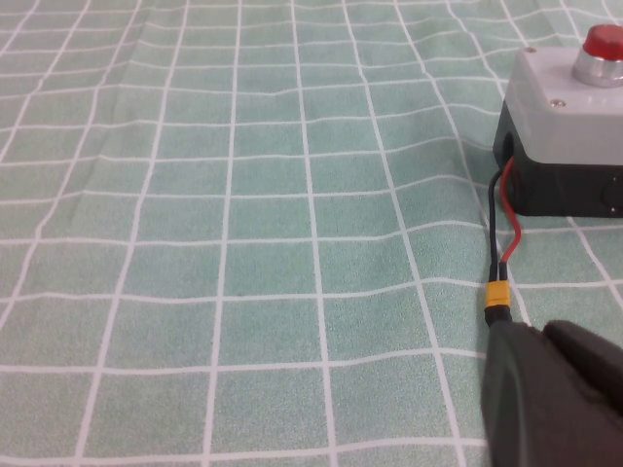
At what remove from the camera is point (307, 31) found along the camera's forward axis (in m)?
0.51

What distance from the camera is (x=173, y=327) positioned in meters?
0.28

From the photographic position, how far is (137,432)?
0.24m

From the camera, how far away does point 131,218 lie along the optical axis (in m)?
0.34

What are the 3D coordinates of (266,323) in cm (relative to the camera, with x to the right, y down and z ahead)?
(-2.2, 4.0, 27.9)

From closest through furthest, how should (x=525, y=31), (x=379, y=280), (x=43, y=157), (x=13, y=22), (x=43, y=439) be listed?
1. (x=43, y=439)
2. (x=379, y=280)
3. (x=43, y=157)
4. (x=525, y=31)
5. (x=13, y=22)

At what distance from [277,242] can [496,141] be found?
0.14 metres

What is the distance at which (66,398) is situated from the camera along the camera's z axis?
0.26 metres

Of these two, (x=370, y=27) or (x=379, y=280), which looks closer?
(x=379, y=280)

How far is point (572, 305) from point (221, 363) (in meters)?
0.16

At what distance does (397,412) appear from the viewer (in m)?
0.24

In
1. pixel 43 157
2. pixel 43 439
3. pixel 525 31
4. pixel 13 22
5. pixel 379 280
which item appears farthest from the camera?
pixel 13 22

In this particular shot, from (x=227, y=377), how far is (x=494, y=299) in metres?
0.12

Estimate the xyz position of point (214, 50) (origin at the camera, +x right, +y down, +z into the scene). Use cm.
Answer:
(-8.3, -15.9, 50.0)

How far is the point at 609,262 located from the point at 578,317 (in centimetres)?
4.1

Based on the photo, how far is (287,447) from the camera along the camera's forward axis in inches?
9.13

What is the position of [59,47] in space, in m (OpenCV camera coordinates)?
(-0.222, -0.168, 0.522)

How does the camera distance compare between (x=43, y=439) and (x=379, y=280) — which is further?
(x=379, y=280)

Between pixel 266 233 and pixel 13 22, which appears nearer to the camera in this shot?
pixel 266 233

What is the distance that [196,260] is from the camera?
0.32 meters

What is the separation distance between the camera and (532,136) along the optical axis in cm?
29.2

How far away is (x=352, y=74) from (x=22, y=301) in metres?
0.28

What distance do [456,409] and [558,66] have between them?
183 millimetres
